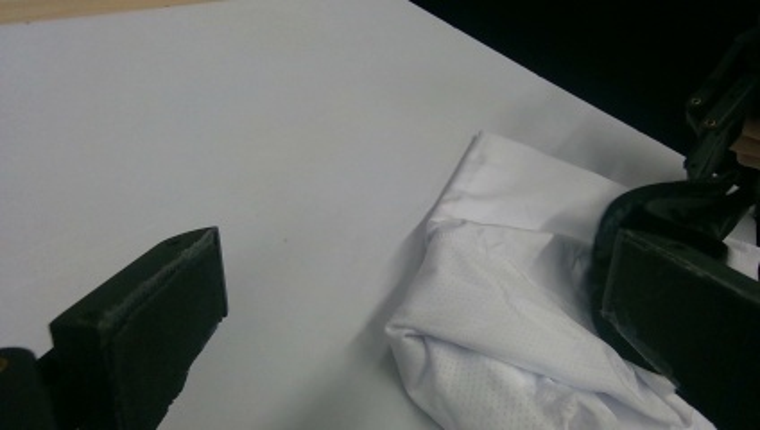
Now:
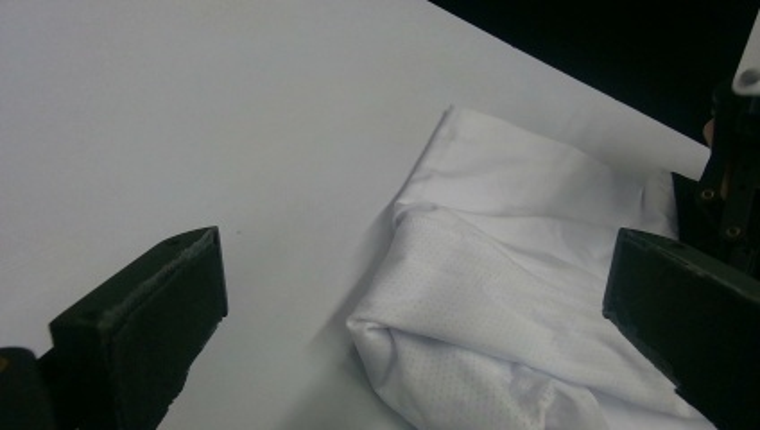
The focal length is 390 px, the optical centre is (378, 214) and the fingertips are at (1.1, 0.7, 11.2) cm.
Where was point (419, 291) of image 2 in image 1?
[451, 301]
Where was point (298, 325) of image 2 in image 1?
[338, 328]
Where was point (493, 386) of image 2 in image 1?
[520, 395]
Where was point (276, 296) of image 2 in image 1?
[319, 300]
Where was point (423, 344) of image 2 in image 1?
[455, 352]
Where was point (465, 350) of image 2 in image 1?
[493, 359]
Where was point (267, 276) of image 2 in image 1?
[310, 282]
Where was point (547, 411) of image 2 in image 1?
[570, 422]
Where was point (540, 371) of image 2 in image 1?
[563, 384]
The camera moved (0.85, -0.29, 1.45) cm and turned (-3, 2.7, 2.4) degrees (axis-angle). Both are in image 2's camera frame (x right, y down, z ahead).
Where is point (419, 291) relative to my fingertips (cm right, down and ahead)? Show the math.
Same point in image 1: (451, 301)
Lens distortion: small
Without the rotation = (451, 301) rotated by (3, -2.7, -2.4) degrees = (435, 277)
Parallax in x = 435 - 419 = 16 px
Pixels from centre = 435 - 378 = 57 px
Depth = (focal length · move right - pixels from centre · move ahead) / parallax = (390 · 0.85 - 57 · 1.45) / 16 = (331.5 - 82.65) / 16 = 248.85 / 16 = 15.6 cm
Right of the camera = (x - centre x) · depth / focal length = (419 - 378) · 15.6 / 390 = 1.6 cm
Down from the camera = (y - centre y) · depth / focal length = (291 - 214) · 15.6 / 390 = 3.1 cm
From the fingertips = (right, down, depth) - fingertips = (1.6, 3.1, 15.6) - (1.1, 0.7, 11.2) = (0.5, 2.4, 4.4) cm
Would the fingertips close on that exact spot? no
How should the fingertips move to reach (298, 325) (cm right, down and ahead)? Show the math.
Same point in image 1: (338, 328)
Lens distortion: small
Without the rotation = (338, 328) rotated by (3, -2.7, -2.4) degrees = (324, 309)
Parallax in x = 324 - 298 = 26 px
Pixels from centre = 324 - 378 = -54 px
Depth = (focal length · move right - pixels from centre · move ahead) / parallax = (390 · 0.85 - (-54) · 1.45) / 26 = (331.5 - (-78.3)) / 26 = 409.8 / 26 = 15.8 cm
Right of the camera = (x - centre x) · depth / focal length = (298 - 378) · 15.8 / 390 = -3.2 cm
Down from the camera = (y - centre y) · depth / focal length = (325 - 214) · 15.8 / 390 = 4.5 cm
From the fingertips = (right, down, depth) - fingertips = (-3.2, 4.5, 15.8) - (1.1, 0.7, 11.2) = (-4.3, 3.8, 4.6) cm
Would the fingertips close on that exact spot? no
